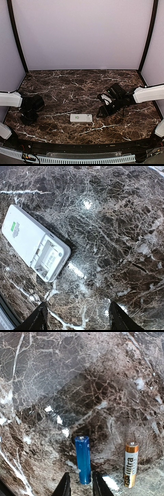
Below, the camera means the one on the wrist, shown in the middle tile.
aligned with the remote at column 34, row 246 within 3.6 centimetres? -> Nope.
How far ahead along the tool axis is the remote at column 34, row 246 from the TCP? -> 66 millimetres.
